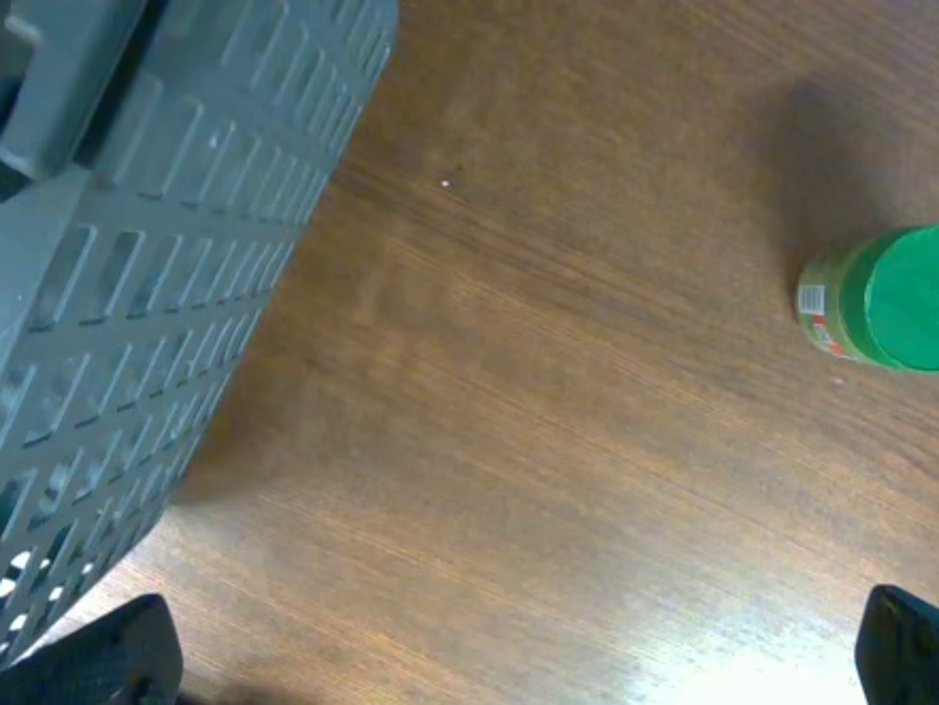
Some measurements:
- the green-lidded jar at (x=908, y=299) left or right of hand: Right
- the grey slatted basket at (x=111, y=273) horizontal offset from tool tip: Left: 10.9 cm
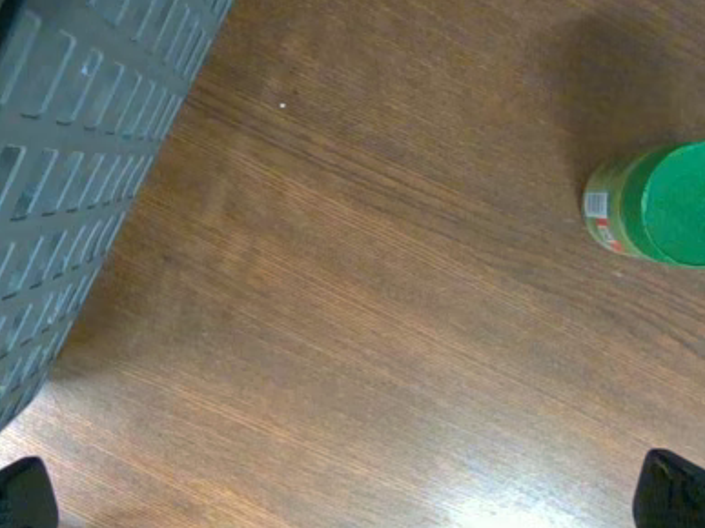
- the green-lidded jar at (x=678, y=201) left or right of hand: Right
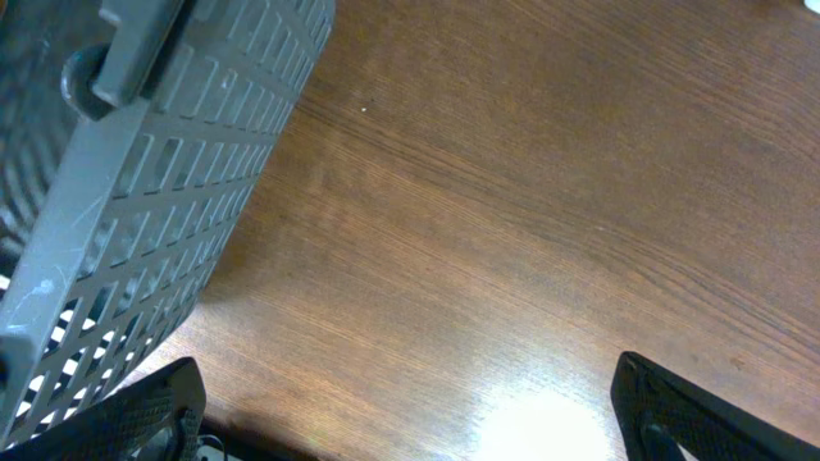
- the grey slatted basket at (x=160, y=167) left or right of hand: Left
